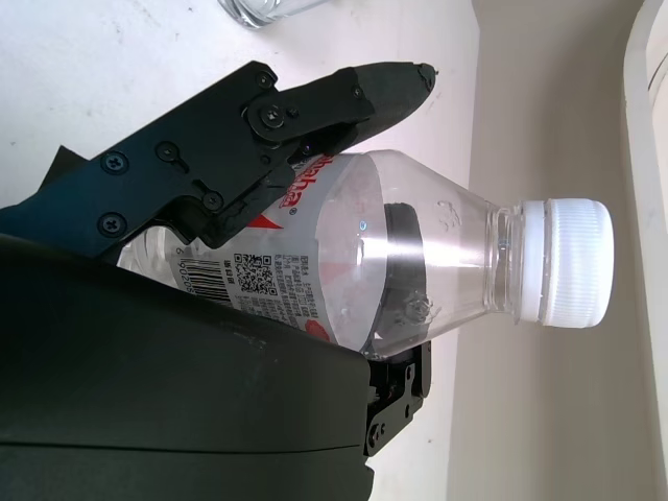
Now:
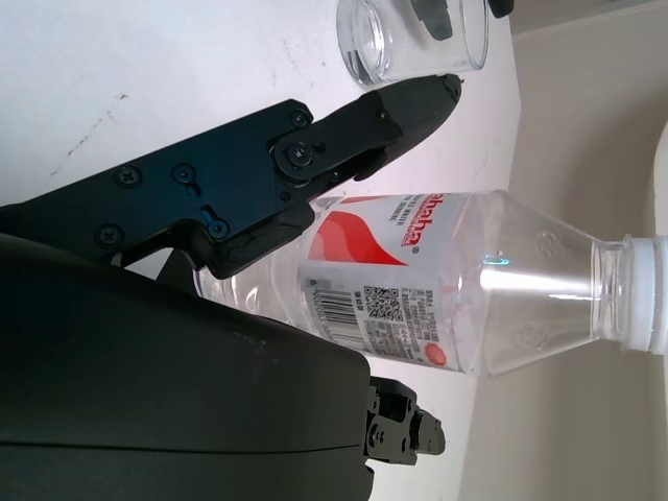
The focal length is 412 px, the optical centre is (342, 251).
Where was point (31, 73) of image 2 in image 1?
out of view
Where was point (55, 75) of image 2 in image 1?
out of view
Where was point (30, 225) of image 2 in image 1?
on the gripper
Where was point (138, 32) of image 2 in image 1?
out of view
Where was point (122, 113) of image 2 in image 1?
out of view
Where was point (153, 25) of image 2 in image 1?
out of view
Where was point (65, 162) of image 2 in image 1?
out of view
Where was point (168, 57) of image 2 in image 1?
out of view
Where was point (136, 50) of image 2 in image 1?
out of view
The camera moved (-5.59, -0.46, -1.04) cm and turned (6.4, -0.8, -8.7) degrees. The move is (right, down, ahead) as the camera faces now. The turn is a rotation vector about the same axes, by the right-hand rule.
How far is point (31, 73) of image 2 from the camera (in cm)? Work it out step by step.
Same point in image 1: out of view, so can't triangulate
Depth: about 12.4 cm
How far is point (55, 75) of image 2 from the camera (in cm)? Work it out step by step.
Same point in image 1: out of view, so can't triangulate
Depth: about 13.0 cm
